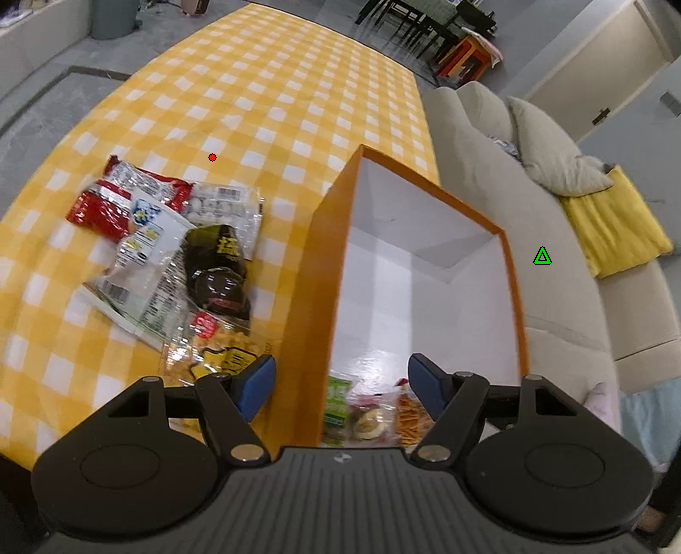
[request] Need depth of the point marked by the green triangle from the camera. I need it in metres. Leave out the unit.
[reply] 0.685
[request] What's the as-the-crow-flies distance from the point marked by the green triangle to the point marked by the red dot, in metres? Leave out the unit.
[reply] 0.751
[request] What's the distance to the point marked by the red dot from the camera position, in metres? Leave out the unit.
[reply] 0.343
